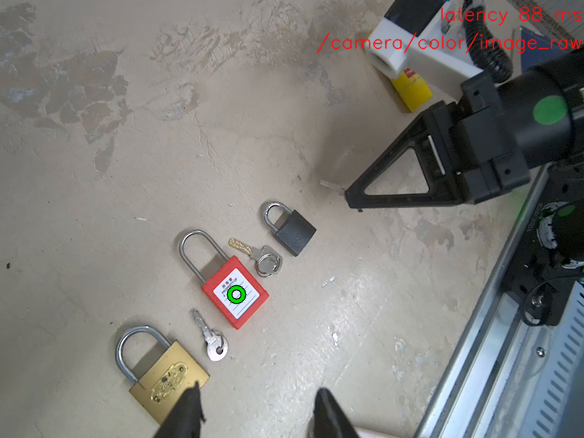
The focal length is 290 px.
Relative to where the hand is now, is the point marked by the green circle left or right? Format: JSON {"value": "left"}
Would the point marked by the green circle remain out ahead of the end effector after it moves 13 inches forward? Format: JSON {"value": false}
